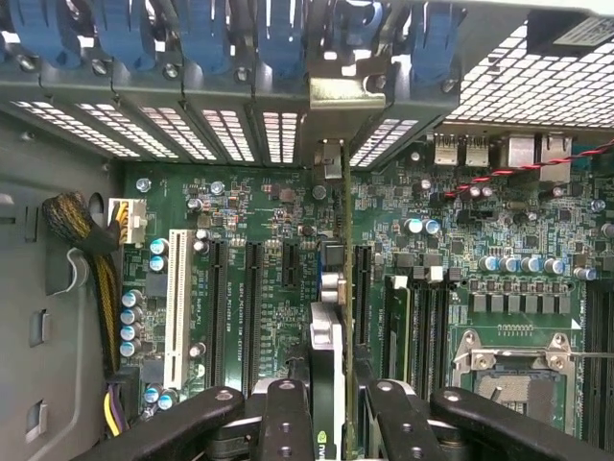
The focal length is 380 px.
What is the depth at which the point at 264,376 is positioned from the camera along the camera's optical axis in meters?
0.215

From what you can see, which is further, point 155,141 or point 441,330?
point 441,330

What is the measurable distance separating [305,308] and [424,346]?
0.239ft

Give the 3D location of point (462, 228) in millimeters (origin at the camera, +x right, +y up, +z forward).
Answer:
(93, 4, 224)

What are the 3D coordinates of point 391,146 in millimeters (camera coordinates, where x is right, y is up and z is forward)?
(38, 39, 165)

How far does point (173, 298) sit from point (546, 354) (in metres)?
0.217

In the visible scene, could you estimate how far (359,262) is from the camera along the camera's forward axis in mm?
214

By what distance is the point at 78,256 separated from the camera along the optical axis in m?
0.170

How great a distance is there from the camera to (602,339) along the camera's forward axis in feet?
0.742

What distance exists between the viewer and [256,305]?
0.216 metres

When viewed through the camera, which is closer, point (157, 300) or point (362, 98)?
point (362, 98)

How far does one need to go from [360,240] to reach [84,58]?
0.158 meters

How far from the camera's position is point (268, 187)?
0.219m

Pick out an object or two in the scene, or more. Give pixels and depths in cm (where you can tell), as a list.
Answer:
- gpu (325, 354)
- motherboard (270, 230): 21.8 cm

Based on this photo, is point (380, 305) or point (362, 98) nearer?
point (362, 98)

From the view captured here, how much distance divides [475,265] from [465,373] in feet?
0.209

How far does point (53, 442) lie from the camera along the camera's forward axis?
0.166 metres

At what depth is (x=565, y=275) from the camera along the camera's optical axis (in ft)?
0.743
